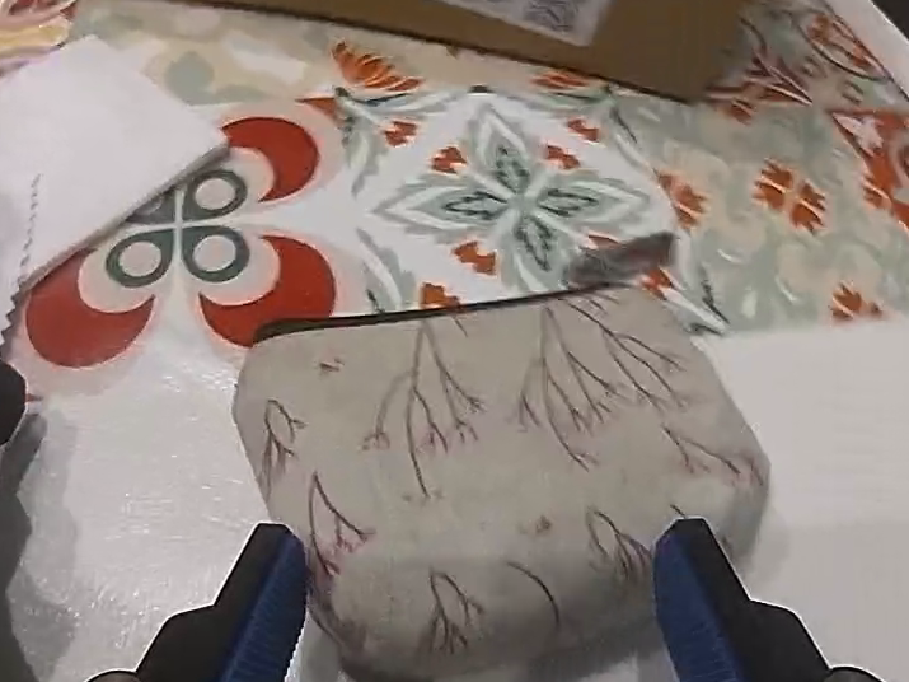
the floral fabric pouch breadth: 8.8 centimeters
